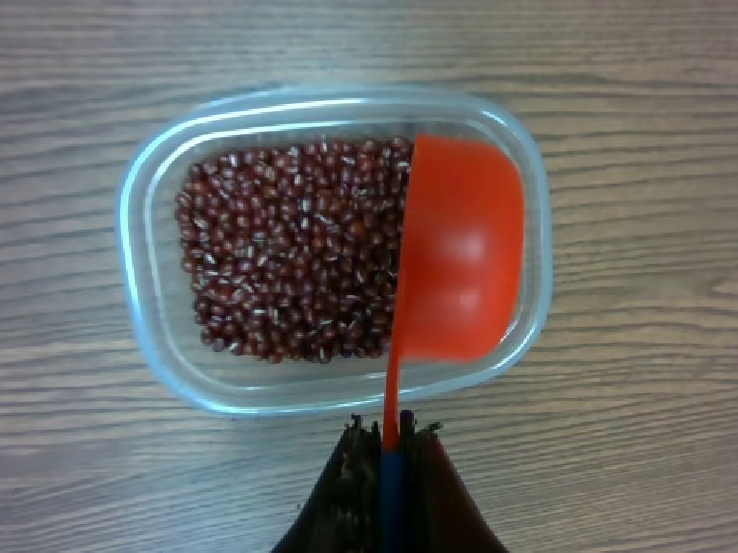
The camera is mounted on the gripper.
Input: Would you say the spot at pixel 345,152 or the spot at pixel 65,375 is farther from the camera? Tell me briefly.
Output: Looks like the spot at pixel 65,375.
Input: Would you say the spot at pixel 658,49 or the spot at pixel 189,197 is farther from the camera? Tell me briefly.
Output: Looks like the spot at pixel 658,49.
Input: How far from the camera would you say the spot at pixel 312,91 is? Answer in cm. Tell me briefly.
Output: Somewhere near 24.3 cm.
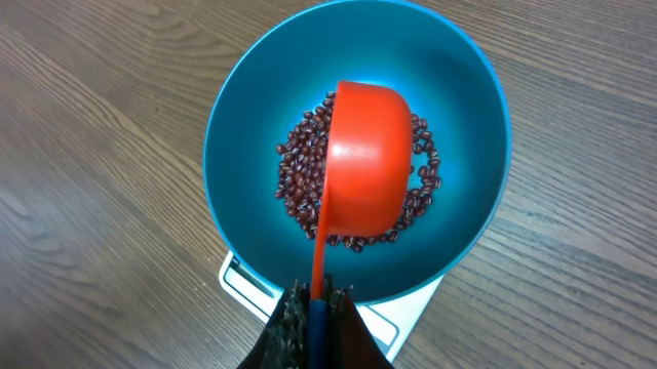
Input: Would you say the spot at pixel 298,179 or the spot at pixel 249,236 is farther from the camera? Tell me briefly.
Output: Looks like the spot at pixel 298,179.
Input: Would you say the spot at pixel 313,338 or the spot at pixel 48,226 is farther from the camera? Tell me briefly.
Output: Looks like the spot at pixel 48,226.
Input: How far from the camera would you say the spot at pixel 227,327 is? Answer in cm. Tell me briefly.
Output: Somewhere near 29.0 cm.
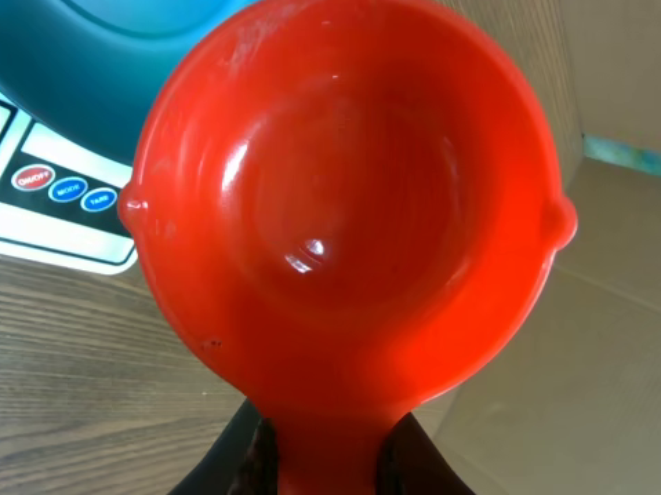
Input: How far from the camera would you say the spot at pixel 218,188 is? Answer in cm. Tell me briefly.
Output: Somewhere near 9.2 cm.
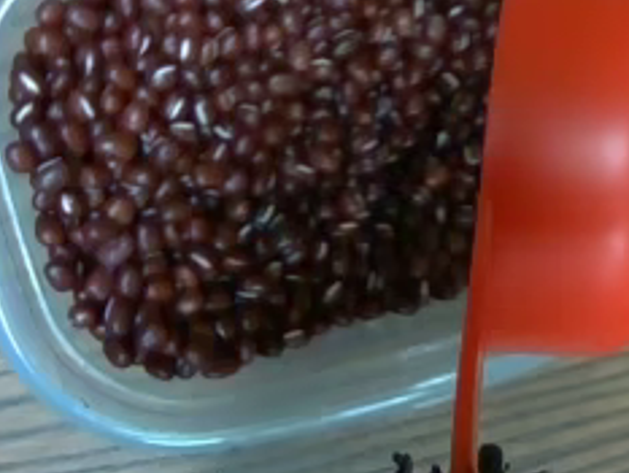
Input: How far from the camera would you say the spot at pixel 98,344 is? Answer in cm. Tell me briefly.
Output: Somewhere near 19.2 cm.
